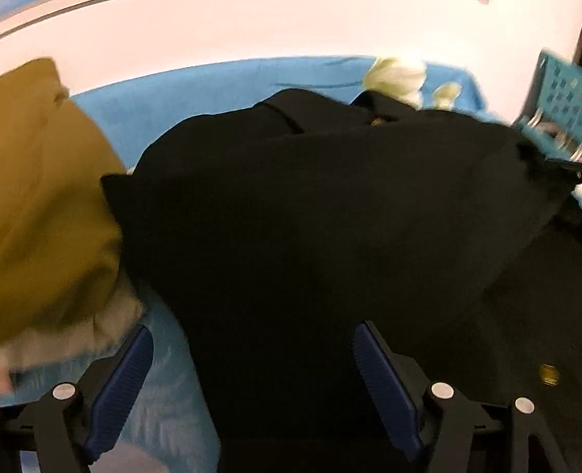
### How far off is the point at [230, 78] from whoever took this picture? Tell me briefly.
From where the picture was taken, the point at [230, 78] is about 11.5 in away.

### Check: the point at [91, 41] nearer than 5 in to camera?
Nope.

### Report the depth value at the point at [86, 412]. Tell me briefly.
The point at [86, 412] is at a depth of 2.3 in.

